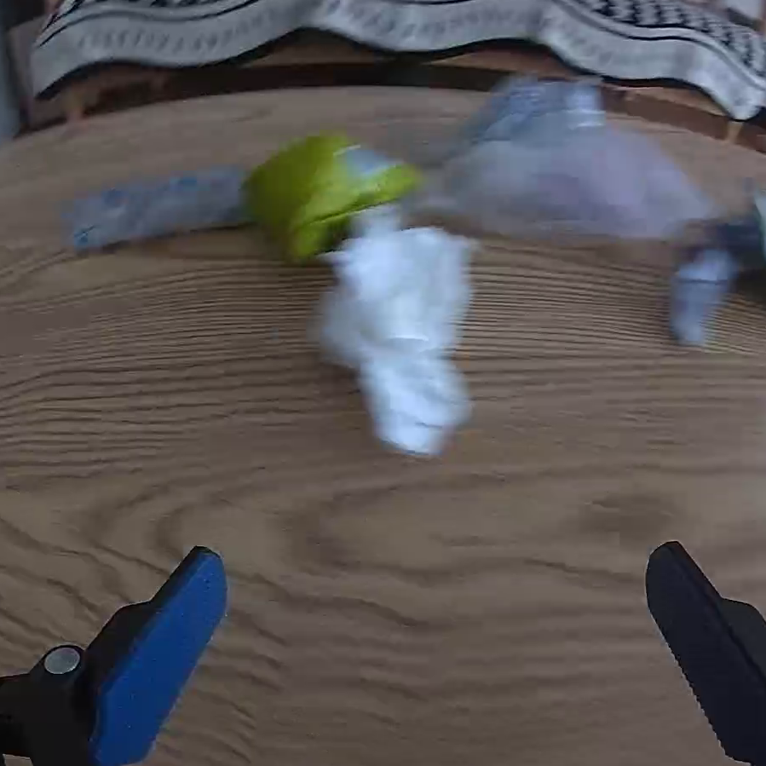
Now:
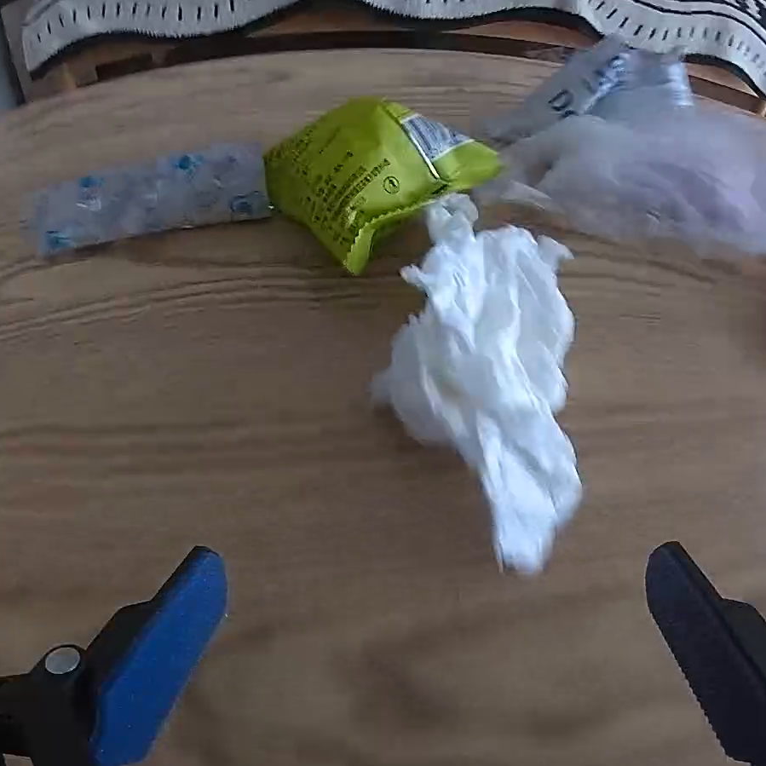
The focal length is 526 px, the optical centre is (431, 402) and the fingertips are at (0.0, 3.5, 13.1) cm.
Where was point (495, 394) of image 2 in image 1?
[396, 340]
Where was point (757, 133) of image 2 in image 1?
[646, 143]
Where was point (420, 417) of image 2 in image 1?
[341, 350]
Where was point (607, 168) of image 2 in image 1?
[508, 180]
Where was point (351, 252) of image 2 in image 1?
[298, 246]
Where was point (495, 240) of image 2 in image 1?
[409, 236]
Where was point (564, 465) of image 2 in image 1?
[456, 392]
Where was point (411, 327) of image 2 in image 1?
[334, 294]
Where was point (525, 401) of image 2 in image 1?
[422, 346]
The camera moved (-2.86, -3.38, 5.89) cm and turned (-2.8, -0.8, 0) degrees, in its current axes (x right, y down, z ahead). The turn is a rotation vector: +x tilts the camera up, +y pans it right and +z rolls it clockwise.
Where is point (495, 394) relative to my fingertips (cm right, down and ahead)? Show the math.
Same point in image 1: (396, 340)
Lens distortion: small
Without the rotation = (396, 340) rotated by (2.8, 0.8, 0) degrees = (403, 314)
Parallax in x = 403 − 495 = -92 px
Pixels from centre = 403 − 431 = -28 px
Depth = (focal length × move right − pixels from centre × move ahead) ÷ parallax = (526 × (-2.86) − (-28) × 5.89) ÷ (-92) = (-1504.36 − (-164.92)) ÷ (-92) = -1339.44 ÷ (-92) = 14.6 cm
Right of the camera = (x − centre x) × depth ÷ focal length = (495 − 431) × 14.6 ÷ 526 = 1.8 cm
Down from the camera = (y − centre y) × depth ÷ focal length = (394 − 402) × 14.6 ÷ 526 = -0.2 cm
From the fingertips = (right, down, depth) − fingertips = (1.8, -0.2, 14.6) − (0.0, 3.5, 13.1) = (1.8, -3.7, 1.5) cm
Would closing now pinch that exact spot? no
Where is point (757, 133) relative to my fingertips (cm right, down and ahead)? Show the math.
Same point in image 1: (646, 143)
Lens distortion: too large to triangulate
Depth ≈ 17.6 cm
Right of the camera ≈ 14.4 cm
Down from the camera ≈ -11.9 cm
From the fingertips = (right, down, depth) − fingertips = (14.4, -11.9, 17.6) − (0.0, 3.5, 13.1) = (14.4, -15.4, 4.5) cm
Would closing now pinch that exact spot? no
